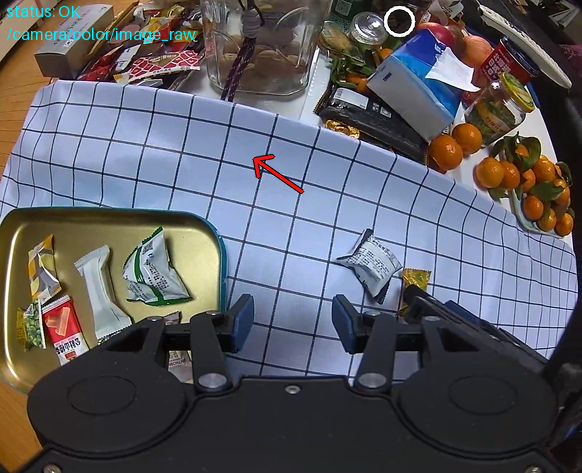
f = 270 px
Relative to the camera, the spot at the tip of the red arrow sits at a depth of twenty-five centimetres.
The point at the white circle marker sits twenty-nine centimetres from the camera.
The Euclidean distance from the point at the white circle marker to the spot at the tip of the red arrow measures thirty-two centimetres.
